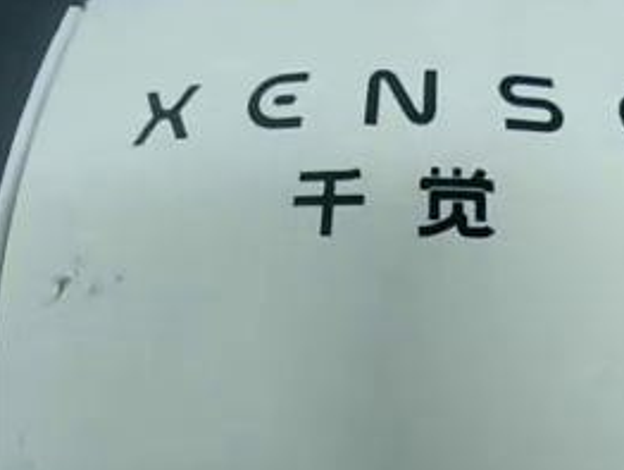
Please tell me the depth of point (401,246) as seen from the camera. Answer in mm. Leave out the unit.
92
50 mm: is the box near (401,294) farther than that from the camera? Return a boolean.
true
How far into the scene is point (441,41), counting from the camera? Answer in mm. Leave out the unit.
106
